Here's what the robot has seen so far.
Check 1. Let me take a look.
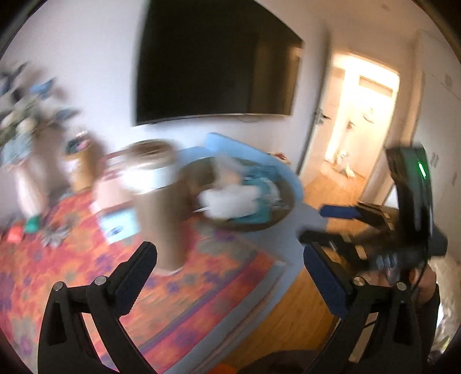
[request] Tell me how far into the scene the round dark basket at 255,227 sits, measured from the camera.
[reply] Estimated at 12.1 in.
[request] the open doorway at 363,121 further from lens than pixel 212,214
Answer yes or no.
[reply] yes
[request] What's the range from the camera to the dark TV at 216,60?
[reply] It's 18.1 in away.
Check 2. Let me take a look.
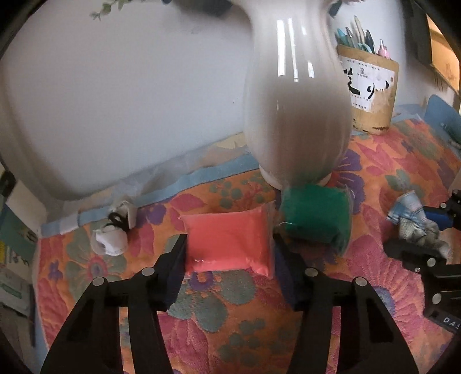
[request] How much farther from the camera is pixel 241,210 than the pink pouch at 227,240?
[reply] Pixel 241,210 is farther by 1.5 in.
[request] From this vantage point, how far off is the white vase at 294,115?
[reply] Estimated at 3.6 in.
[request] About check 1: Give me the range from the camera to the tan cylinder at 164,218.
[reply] 7.6 in.
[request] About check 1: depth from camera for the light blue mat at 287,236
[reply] It's about 14.6 in away.
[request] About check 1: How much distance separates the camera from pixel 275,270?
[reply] The camera is 11.4 in from pixel 275,270.
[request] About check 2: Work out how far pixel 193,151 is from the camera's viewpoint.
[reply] 8.7 in, roughly.
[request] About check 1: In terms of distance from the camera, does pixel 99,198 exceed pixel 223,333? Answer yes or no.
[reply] yes
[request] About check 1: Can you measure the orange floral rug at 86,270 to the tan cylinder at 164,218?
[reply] Around 8.3 in.
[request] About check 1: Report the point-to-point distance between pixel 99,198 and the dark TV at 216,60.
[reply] About 20.5 in, straight-line.
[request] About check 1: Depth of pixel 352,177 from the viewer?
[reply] I'd say 109.1 in.
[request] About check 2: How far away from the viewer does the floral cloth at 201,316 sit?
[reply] It's 3.8 in away.
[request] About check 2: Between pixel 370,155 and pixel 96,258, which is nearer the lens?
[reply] Pixel 96,258 is closer.
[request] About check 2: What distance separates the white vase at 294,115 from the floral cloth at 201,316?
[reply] Close to 5.5 in.
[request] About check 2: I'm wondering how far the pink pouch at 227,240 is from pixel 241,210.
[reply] It's about 1.7 in.
